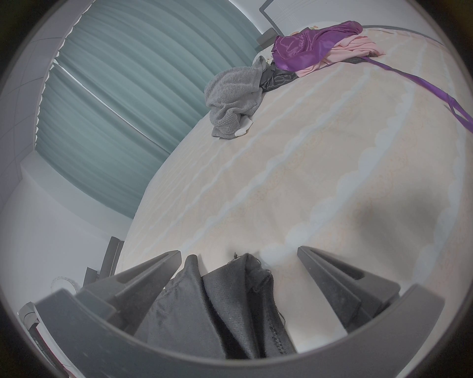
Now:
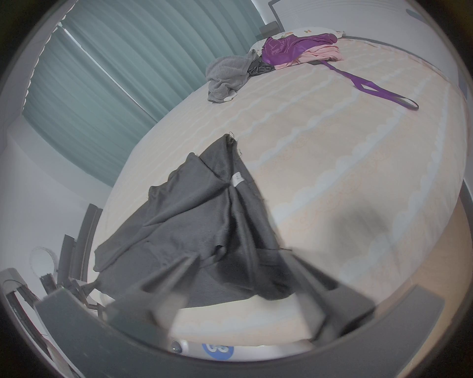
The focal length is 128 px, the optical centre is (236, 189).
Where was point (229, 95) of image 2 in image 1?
[241, 126]
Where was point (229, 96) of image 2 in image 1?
[241, 127]
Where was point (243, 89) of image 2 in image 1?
[261, 113]
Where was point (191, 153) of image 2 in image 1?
[191, 262]
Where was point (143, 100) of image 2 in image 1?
[152, 133]
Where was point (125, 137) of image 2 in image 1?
[139, 171]
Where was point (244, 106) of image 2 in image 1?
[273, 151]
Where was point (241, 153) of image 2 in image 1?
[291, 313]
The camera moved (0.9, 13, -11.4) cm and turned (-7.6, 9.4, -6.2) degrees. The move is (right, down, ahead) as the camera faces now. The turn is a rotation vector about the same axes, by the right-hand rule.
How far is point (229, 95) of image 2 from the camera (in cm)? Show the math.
Same point in image 1: (241, 126)
Lens distortion: too large to triangulate
Depth ≈ 33.5 cm
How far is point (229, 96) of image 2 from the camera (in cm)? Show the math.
Same point in image 1: (241, 127)
Lens distortion: too large to triangulate
Depth ≈ 33.5 cm
